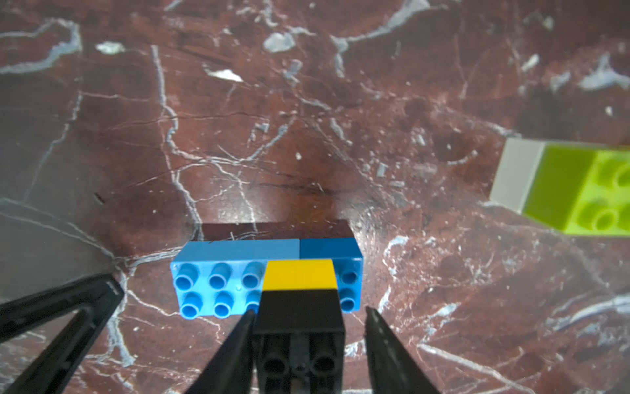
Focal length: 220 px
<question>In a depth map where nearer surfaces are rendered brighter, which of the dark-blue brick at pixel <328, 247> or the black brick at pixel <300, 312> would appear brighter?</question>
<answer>the black brick</answer>
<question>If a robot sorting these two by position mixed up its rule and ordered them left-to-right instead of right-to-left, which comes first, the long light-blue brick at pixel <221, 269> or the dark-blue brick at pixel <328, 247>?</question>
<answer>the long light-blue brick</answer>
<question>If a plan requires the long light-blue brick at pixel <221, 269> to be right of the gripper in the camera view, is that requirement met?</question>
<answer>no</answer>
